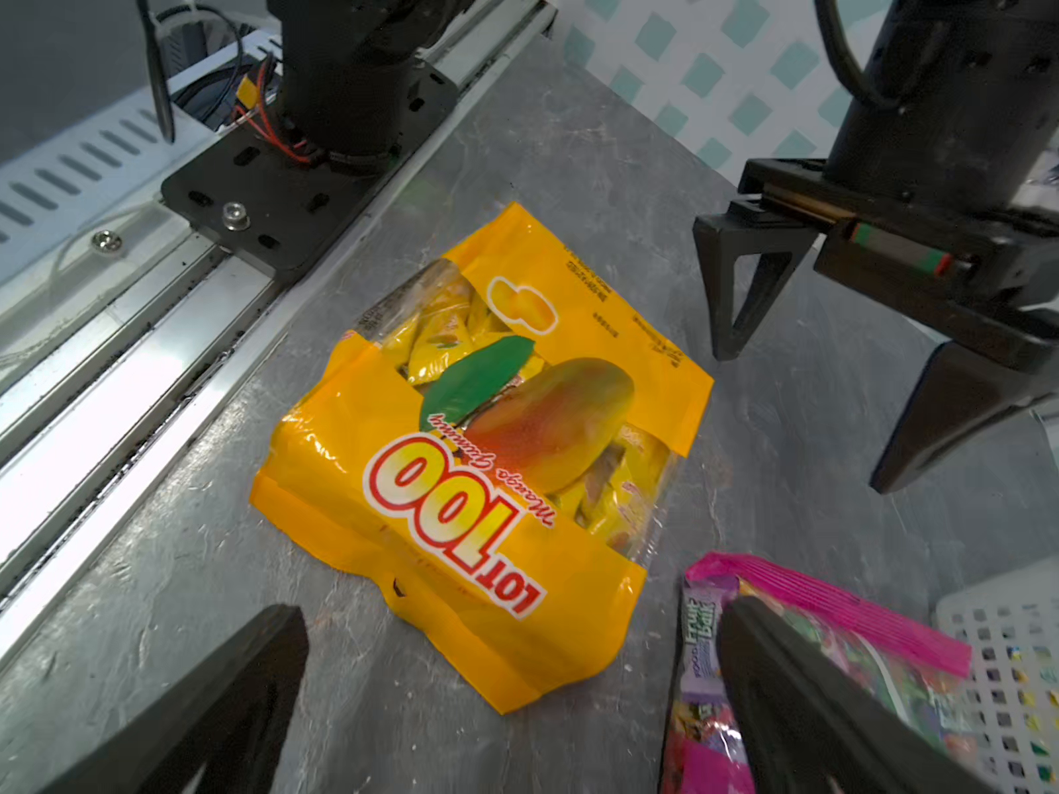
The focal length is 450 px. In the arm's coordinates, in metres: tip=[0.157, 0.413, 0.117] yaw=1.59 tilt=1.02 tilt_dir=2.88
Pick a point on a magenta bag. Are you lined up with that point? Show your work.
Magenta bag: at (902, 660)
Going straight down, the gripper lands at: (404, 639)
Offset right in the picture ≈ 0.272 m
Offset up in the picture ≈ -0.007 m
Picture right, in the arm's axes = (cos(yaw), sin(yaw)) = (cos(1.59), sin(1.59)) = (-0.019, 1.000)
Picture up, in the arm's axes = (-sin(yaw), cos(yaw)) = (-1.000, -0.019)
Move = offset right × picture right + offset up × picture up = 0.272 × (-0.019, 1.000) + (-0.007) × (-1.000, -0.019) = (0.002, 0.272) m
Goal = tip + move = (0.157, 0.413) + (0.002, 0.272) = (0.159, 0.685) m
Distance to move = √(0.002² + 0.272²) = 0.272 m
Lined up (within 0.02 m)? 0.272 ≥ 0.02, so no
